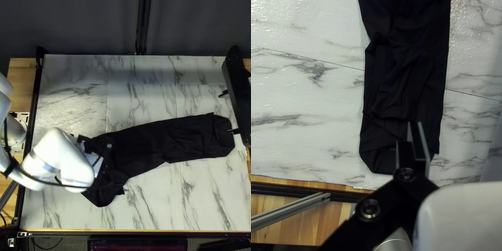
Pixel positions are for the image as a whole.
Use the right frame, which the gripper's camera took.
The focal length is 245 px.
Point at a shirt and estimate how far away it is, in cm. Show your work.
Pixel: (410, 79)
Opposite edges: (364, 87), (444, 87)
Size in pixels = 444 - 364 = 80 px
Physical size: about 18.5 cm
Depth = focal length * physical size / size in pixels = 245 * 18.5 / 80 = 56.7 cm
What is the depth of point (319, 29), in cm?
49.6
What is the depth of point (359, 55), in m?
0.52
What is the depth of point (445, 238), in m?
0.07
